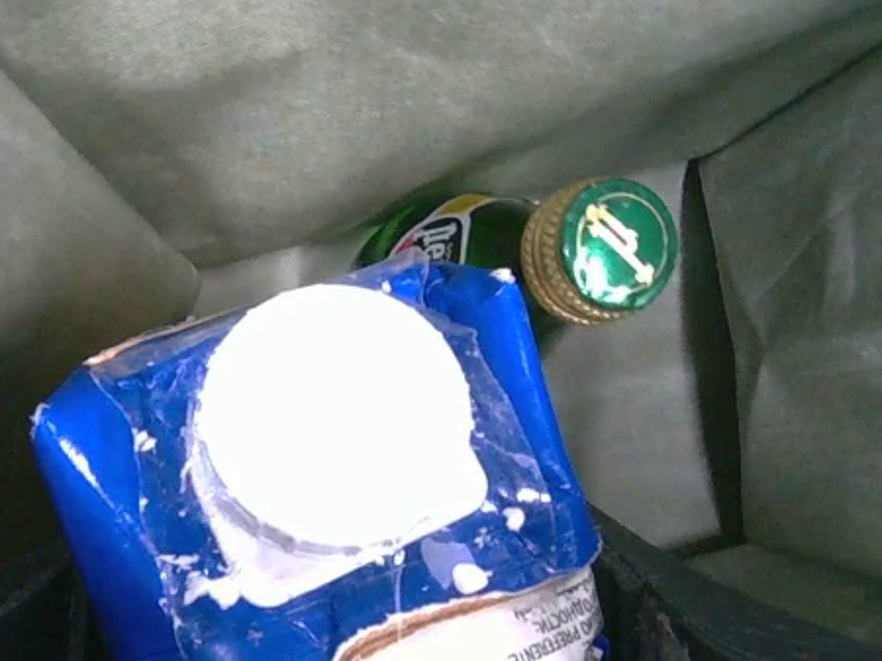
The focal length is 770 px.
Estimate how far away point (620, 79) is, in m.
0.15
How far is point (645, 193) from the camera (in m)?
0.14
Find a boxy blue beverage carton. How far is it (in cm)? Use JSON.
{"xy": [420, 567], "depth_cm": 8.7}
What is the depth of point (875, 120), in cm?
20.3
